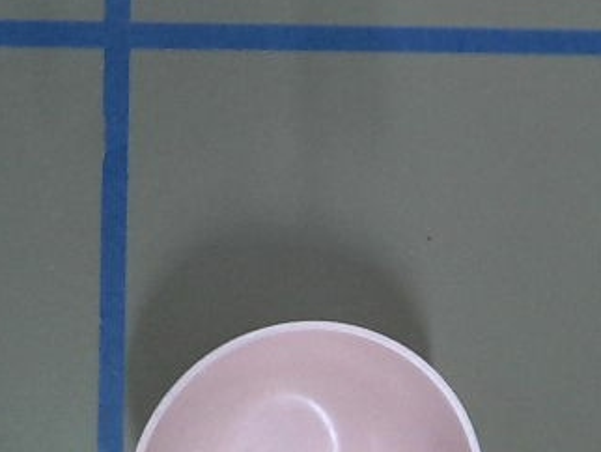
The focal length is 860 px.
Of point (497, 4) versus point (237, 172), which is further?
point (497, 4)

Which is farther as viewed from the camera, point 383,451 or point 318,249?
point 318,249

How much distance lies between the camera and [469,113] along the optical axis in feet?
1.15

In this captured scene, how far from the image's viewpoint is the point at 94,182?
318 mm

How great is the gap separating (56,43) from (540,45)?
0.623 feet

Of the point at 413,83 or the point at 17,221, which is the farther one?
the point at 413,83

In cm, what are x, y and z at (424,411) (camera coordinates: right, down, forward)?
(4.1, 6.2, 29.7)

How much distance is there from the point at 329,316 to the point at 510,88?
0.12 m

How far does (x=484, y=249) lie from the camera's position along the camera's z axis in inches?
13.91

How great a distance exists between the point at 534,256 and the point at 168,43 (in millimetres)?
167

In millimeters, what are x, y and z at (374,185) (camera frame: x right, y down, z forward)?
(28, -16, 343)

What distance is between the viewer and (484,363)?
13.95 inches

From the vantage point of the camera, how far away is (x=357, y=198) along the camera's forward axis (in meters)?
0.34

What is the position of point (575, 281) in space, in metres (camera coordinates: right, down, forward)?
(0.109, 0.022, 0.362)

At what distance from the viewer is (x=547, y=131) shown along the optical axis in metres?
0.36

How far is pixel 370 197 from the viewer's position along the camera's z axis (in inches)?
13.49

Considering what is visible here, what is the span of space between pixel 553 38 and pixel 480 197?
70mm

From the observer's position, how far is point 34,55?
1.023 ft

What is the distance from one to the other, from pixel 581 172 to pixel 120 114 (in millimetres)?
185

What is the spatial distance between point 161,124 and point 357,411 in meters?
0.13

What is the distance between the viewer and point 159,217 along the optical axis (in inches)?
12.76
